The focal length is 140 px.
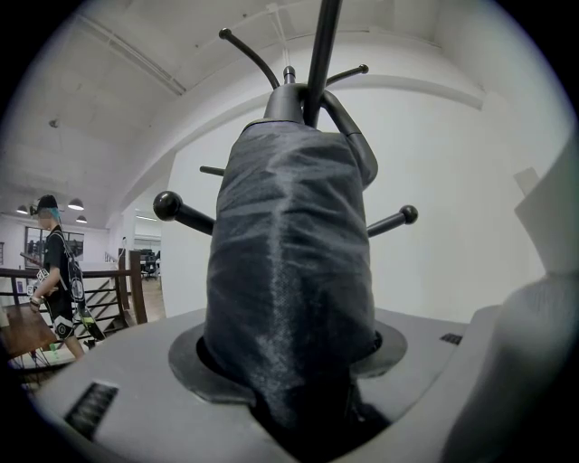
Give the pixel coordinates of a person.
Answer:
[59, 272]

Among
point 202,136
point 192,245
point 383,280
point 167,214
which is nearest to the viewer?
point 167,214

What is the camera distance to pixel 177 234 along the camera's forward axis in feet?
2.50

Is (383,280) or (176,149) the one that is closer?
(383,280)

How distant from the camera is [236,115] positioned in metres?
0.71

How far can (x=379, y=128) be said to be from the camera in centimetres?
44.3

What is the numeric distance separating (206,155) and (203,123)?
30.8 centimetres

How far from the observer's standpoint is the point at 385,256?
1.323ft

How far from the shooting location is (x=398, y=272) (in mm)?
383

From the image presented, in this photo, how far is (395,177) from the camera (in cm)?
41.5

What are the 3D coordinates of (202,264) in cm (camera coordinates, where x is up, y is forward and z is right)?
(-18.2, 65.4, -47.9)

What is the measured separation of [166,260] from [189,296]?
0.38 m

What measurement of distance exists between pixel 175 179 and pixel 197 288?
2.864 ft

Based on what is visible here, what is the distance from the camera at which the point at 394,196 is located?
41.2 cm

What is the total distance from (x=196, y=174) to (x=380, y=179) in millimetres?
1022

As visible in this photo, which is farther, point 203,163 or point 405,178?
point 203,163

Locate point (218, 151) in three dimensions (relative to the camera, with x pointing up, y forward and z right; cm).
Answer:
(49.5, 71.9, -44.8)

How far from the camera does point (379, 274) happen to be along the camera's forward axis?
1.323 feet
